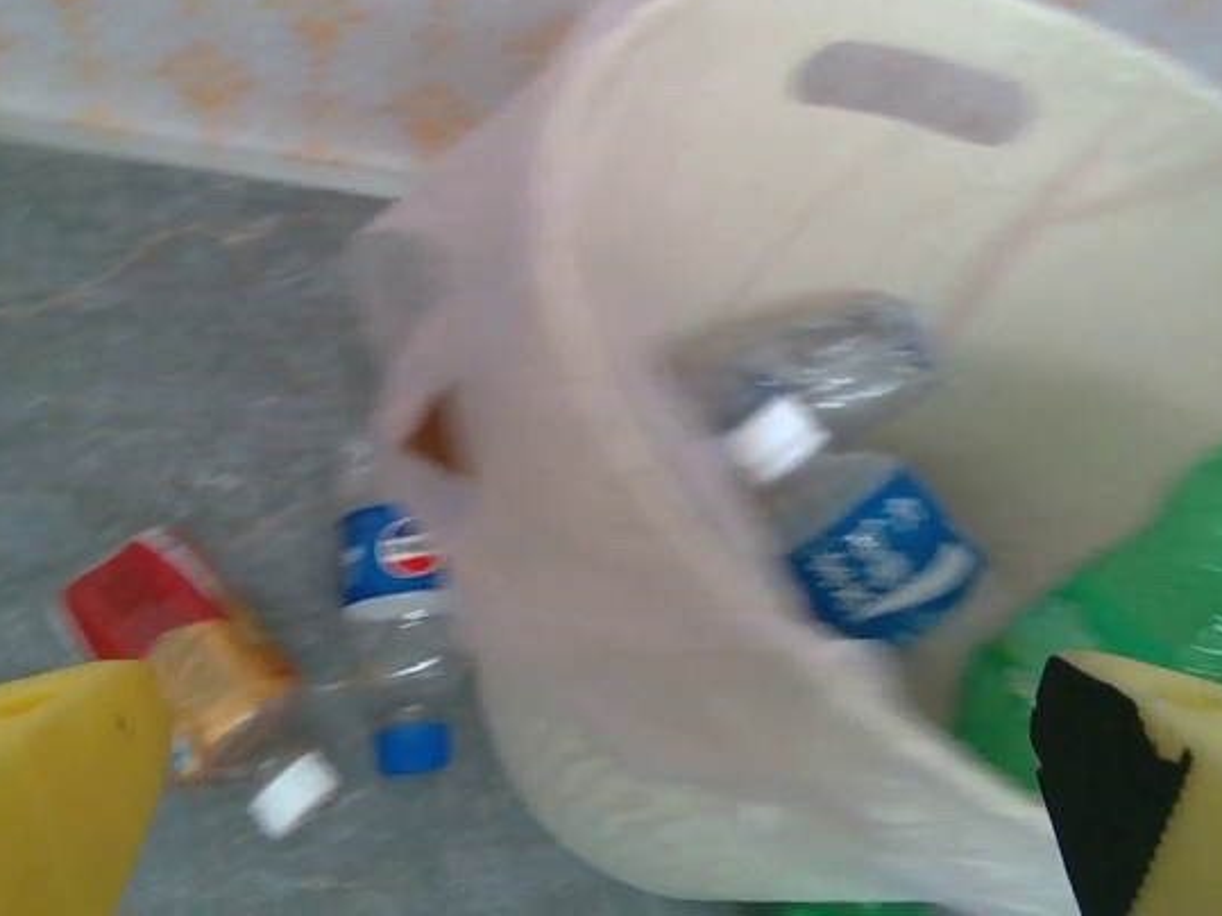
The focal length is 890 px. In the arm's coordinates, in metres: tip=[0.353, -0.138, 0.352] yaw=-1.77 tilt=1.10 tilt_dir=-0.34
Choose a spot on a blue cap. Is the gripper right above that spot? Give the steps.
Blue cap: pixel (413, 747)
Where the gripper would land: below the picture
Error right in the picture ≈ 0.002 m
Error up in the picture ≈ 0.064 m
Picture right, in the arm's axes = (cos(yaw), sin(yaw)) = (cos(-1.77), sin(-1.77)) = (-0.198, -0.980)
Picture up, in the arm's axes = (-sin(yaw), cos(yaw)) = (0.980, -0.198)
Move = error right × picture right + error up × picture up = 0.002 × (-0.198, -0.980) + 0.064 × (0.980, -0.198) = (0.062, -0.015) m
Goal = tip + move = (0.353, -0.138) + (0.062, -0.015) = (0.415, -0.153) m
Length of the move = √(0.062² + (-0.015)²) = 0.064 m
Lined up (within 0.02 m)? 0.064 ≥ 0.02, so no
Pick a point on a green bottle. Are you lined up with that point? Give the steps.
Green bottle: pixel (1209, 592)
Where the gripper would land: below the picture
Error right in the picture ≈ 0.179 m
Error up in the picture ≈ 0.060 m
Picture right, in the arm's axes = (cos(yaw), sin(yaw)) = (cos(-1.77), sin(-1.77)) = (-0.198, -0.980)
Picture up, in the arm's axes = (-sin(yaw), cos(yaw)) = (0.980, -0.198)
Move = error right × picture right + error up × picture up = 0.179 × (-0.198, -0.980) + 0.060 × (0.980, -0.198) = (0.023, -0.187) m
Goal = tip + move = (0.353, -0.138) + (0.023, -0.187) = (0.376, -0.325) m
Length of the move = √(0.023² + (-0.187)²) = 0.188 m
Lined up (within 0.02 m)? 0.188 ≥ 0.02, so no
